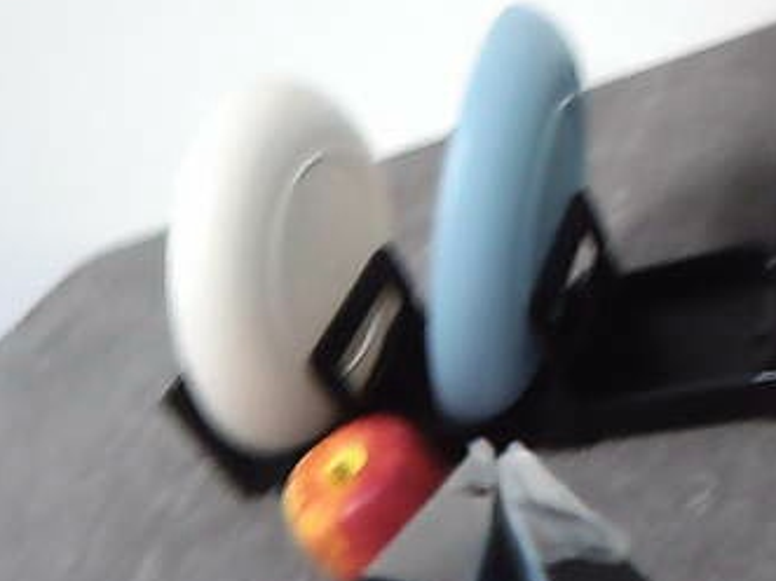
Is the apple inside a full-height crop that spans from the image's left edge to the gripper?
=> Yes
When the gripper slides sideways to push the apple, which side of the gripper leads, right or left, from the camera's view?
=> Left
